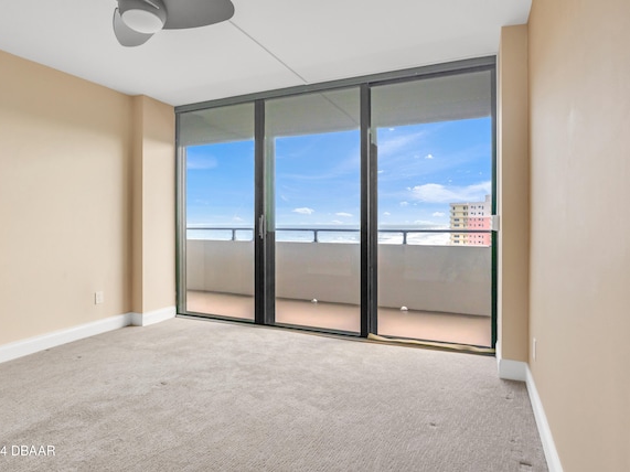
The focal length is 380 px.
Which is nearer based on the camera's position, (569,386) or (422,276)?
(569,386)

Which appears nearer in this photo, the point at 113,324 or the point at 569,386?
the point at 569,386

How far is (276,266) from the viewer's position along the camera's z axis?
422 cm

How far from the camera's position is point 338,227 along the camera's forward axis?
3.88 meters

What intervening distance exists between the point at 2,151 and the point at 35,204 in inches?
19.2

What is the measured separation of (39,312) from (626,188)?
4.17 metres

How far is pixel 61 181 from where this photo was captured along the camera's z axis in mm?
3608

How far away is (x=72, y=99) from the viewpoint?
372cm

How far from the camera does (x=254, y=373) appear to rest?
288 centimetres

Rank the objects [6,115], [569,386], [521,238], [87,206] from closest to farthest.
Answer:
1. [569,386]
2. [521,238]
3. [6,115]
4. [87,206]

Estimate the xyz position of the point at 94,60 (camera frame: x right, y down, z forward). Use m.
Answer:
(-1.92, -1.53, 3.36)

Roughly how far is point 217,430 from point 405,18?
288 cm

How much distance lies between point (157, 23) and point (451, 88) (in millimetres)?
2441

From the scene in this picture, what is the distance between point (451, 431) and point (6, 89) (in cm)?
416

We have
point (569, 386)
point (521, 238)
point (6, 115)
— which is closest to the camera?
point (569, 386)

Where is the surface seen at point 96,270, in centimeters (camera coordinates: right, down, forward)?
(-224, 36, 396)

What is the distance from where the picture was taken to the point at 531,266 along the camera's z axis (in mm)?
2559

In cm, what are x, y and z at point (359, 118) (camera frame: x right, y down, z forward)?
(44, -116, 378)

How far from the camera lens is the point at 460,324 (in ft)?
11.4

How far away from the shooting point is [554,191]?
1791 millimetres

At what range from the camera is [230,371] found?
9.59 ft

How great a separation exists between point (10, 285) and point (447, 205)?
380cm

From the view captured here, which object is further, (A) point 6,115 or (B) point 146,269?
(B) point 146,269
